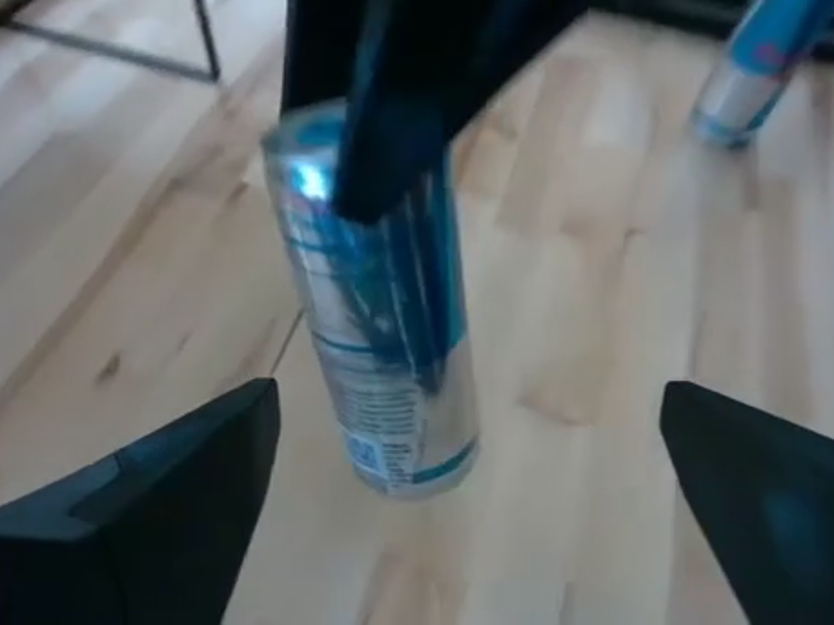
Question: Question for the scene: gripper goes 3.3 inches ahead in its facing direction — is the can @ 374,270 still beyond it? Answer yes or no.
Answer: No.

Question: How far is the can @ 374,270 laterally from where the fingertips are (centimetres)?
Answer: Looks like 2.1 centimetres left.

